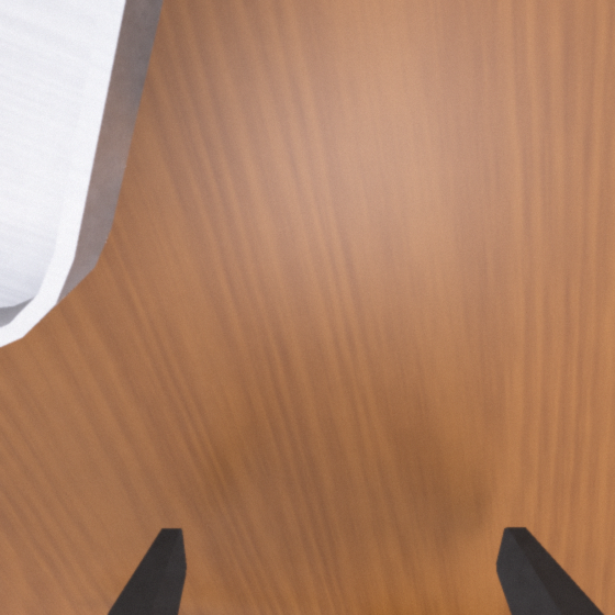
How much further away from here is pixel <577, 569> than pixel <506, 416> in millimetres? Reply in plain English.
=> Around 22 mm, I think.
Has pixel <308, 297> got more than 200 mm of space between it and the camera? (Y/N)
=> N
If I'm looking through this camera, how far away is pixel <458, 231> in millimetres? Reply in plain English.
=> Estimated at 83 mm.
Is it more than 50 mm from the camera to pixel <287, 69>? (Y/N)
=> Y
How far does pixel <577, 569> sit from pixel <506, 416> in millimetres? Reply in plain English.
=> Around 57 mm.
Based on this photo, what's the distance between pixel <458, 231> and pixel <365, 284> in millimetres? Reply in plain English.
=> That's roughly 19 mm.
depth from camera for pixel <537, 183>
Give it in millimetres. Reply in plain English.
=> Its depth is about 80 mm.
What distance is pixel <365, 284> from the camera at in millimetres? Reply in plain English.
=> Maybe 87 mm.
